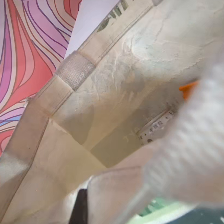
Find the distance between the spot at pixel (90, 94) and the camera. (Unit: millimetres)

229 millimetres

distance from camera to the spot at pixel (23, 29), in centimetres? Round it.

48 centimetres

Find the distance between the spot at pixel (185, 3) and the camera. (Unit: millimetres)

159 millimetres

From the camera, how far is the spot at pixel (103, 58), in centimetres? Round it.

20 centimetres

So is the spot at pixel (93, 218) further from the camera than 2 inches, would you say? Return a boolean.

true

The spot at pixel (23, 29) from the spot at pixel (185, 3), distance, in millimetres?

475 millimetres

